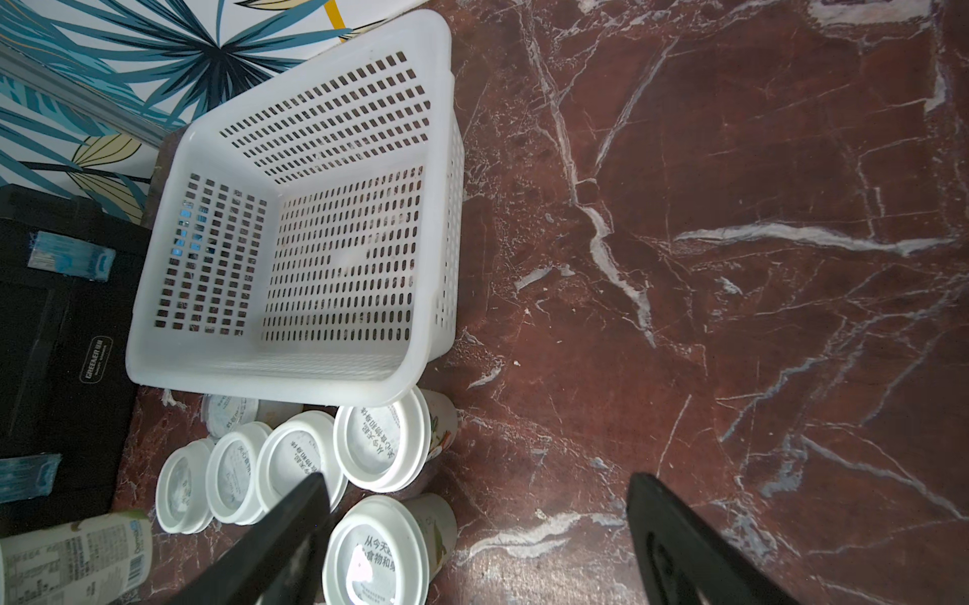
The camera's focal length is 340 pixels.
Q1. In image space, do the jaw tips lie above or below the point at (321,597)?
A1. Above

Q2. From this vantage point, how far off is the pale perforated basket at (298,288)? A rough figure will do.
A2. Roughly 394 mm

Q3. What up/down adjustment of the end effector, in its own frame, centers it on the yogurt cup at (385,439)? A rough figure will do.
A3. Down: 98 mm

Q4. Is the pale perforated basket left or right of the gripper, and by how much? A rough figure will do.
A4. Left: 209 mm

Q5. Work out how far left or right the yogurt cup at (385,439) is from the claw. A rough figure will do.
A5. Left: 64 mm

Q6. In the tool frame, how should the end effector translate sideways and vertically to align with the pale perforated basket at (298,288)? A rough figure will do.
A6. Left: 209 mm, down: 80 mm

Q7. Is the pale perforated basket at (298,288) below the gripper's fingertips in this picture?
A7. No

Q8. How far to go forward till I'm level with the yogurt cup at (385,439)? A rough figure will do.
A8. Roughly 105 mm

